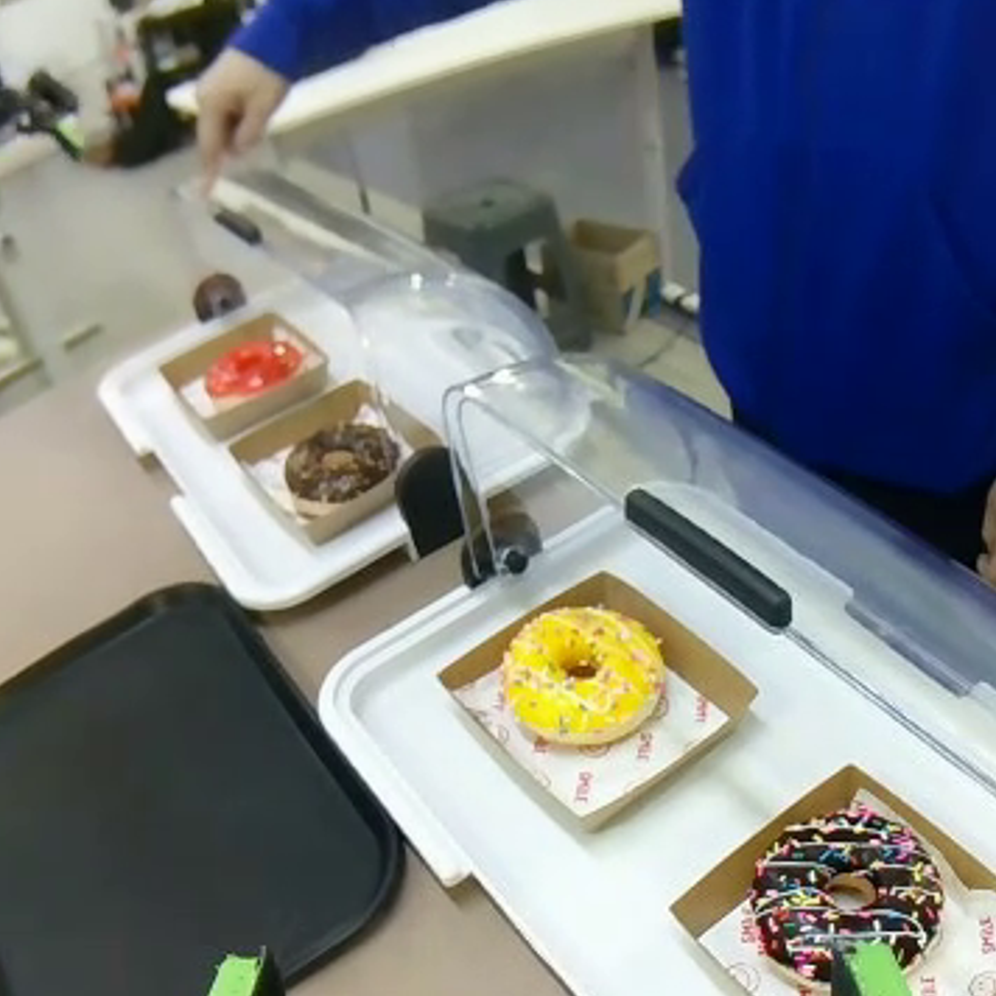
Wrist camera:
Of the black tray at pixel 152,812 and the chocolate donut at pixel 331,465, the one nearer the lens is the black tray.
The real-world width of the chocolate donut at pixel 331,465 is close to 9cm.
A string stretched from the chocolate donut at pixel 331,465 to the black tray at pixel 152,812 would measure 31cm.
